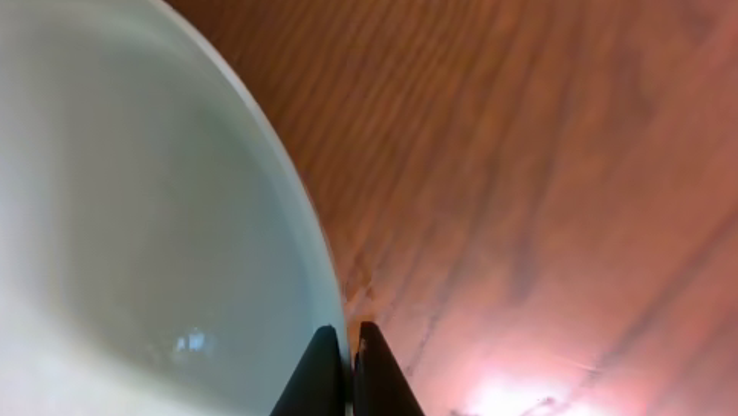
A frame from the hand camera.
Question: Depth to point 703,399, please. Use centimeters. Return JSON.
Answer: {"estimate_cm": 18.0}

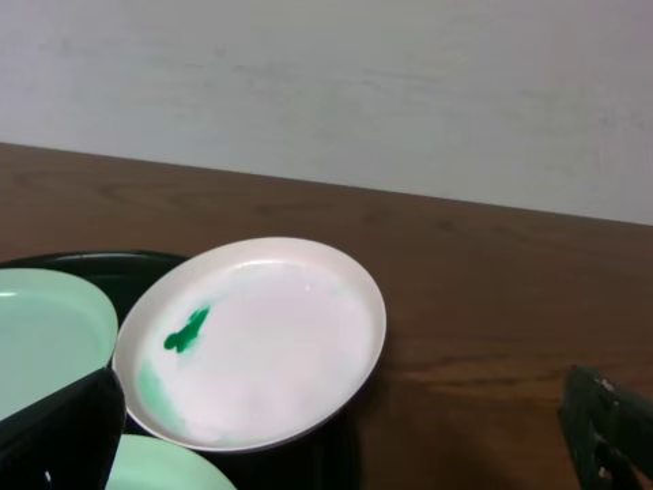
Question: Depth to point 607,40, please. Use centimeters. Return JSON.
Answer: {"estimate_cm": 46.2}

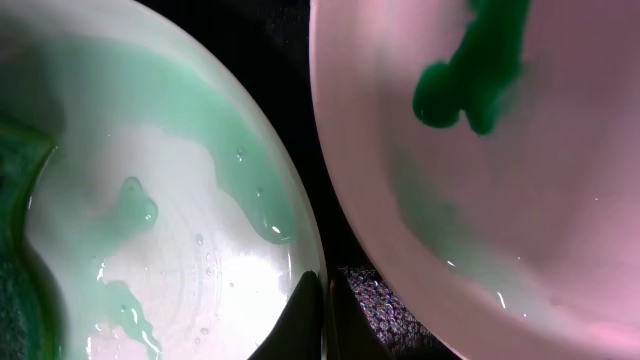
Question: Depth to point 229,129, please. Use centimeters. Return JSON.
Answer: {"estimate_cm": 10.3}

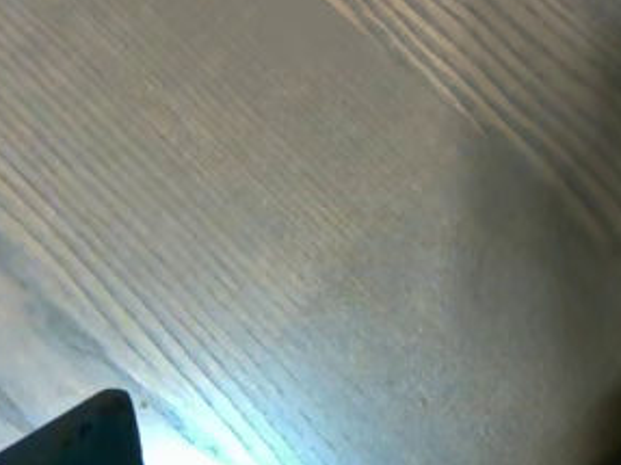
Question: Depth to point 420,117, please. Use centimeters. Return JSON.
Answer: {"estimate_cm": 33.0}

